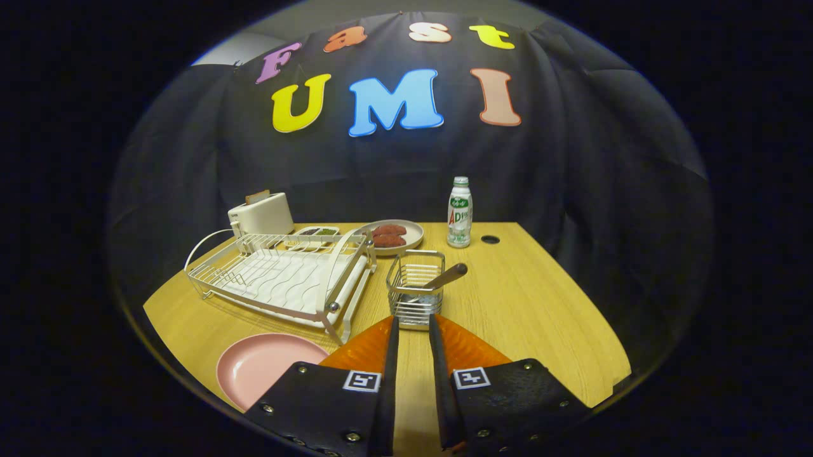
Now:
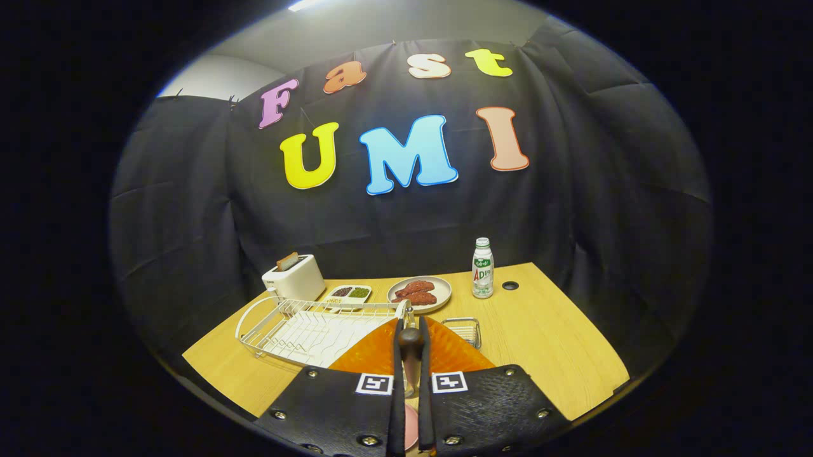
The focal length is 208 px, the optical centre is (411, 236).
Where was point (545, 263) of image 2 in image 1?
[531, 226]
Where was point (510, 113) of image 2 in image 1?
[506, 76]
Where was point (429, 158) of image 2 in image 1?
[416, 105]
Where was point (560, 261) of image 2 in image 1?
[548, 227]
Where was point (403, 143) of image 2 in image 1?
[391, 91]
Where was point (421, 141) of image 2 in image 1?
[410, 90]
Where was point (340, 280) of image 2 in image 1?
[310, 224]
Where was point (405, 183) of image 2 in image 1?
[388, 125]
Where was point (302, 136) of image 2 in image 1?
[294, 86]
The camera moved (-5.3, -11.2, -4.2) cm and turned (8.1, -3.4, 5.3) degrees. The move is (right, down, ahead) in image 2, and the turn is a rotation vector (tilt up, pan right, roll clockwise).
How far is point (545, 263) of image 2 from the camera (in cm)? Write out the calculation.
Match in image 1: (531, 226)
Lens distortion: too large to triangulate
Depth: about 74.0 cm
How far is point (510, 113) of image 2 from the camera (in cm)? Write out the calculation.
Match in image 1: (506, 76)
Lens distortion: too large to triangulate
Depth: about 59.2 cm
